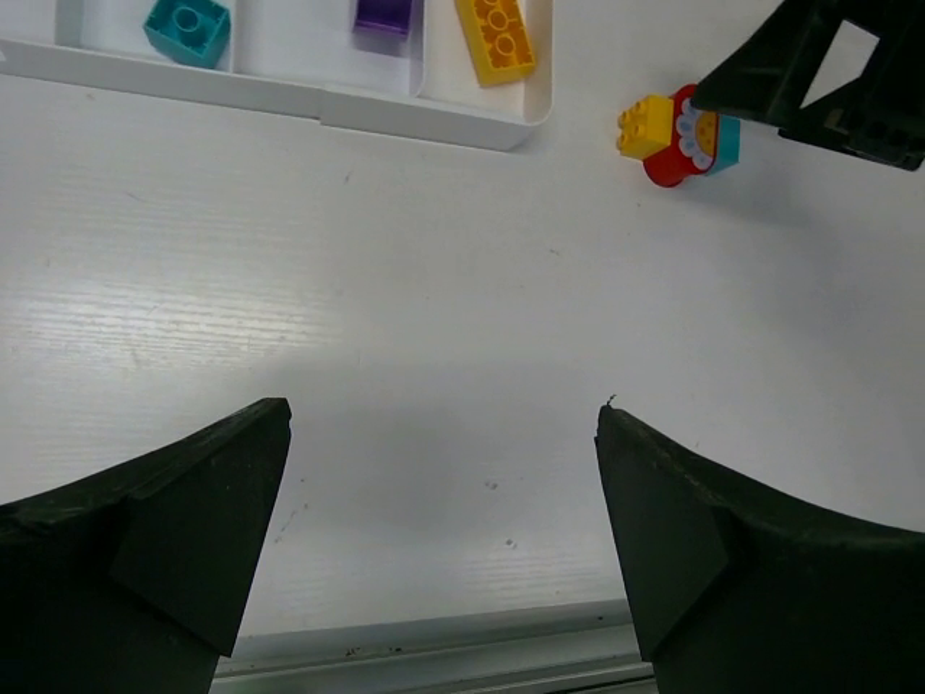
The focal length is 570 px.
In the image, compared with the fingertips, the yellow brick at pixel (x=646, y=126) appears higher.
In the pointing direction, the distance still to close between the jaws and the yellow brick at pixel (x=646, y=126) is 11 in.
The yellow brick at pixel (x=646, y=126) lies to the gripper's right.
